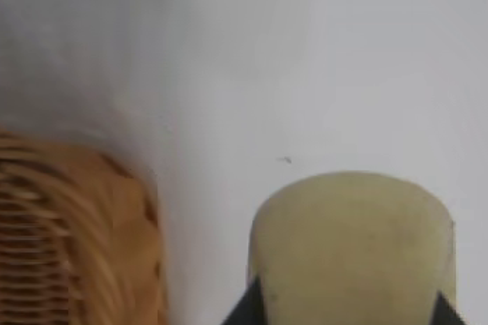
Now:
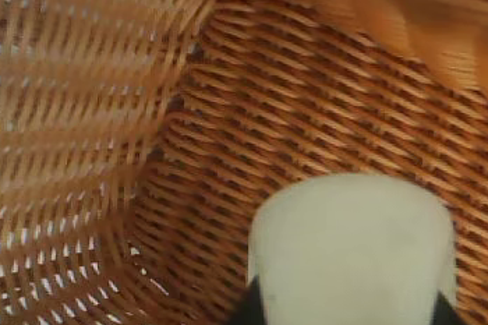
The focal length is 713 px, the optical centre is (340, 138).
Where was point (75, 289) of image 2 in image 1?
out of view
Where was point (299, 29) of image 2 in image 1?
out of view
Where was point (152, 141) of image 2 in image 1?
out of view
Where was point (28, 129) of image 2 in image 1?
out of view
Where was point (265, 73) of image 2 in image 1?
out of view
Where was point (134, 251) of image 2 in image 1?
out of view
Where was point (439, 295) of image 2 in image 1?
on the gripper
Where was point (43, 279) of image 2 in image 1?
out of view
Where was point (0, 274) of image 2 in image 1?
out of view
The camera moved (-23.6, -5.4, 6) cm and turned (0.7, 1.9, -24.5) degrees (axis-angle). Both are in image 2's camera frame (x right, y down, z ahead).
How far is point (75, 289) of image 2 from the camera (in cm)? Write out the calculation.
Match in image 1: out of view, so can't triangulate
Estimated depth ≈ 26.1 cm
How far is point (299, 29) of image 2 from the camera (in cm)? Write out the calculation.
Match in image 1: out of view, so can't triangulate
Estimated depth ≈ 25.4 cm
